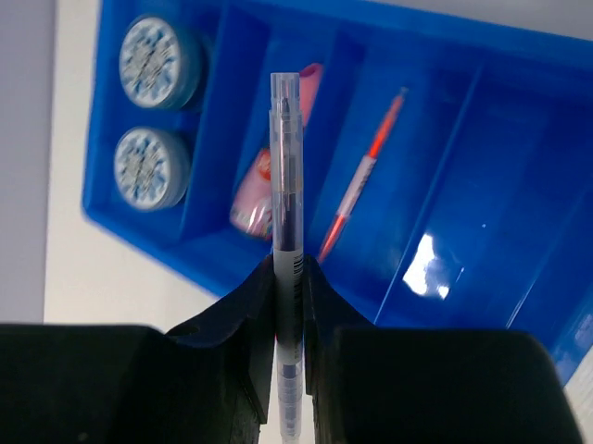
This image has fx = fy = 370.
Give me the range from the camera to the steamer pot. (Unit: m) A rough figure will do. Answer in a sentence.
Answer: I can't see the steamer pot here.
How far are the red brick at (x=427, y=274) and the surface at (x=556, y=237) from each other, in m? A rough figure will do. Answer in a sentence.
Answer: This image doesn't seem to have a red brick in it.
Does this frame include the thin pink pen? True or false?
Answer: True
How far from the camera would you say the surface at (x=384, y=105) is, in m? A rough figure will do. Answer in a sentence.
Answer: Relative to the camera, the surface at (x=384, y=105) sits at a depth of 0.26 metres.
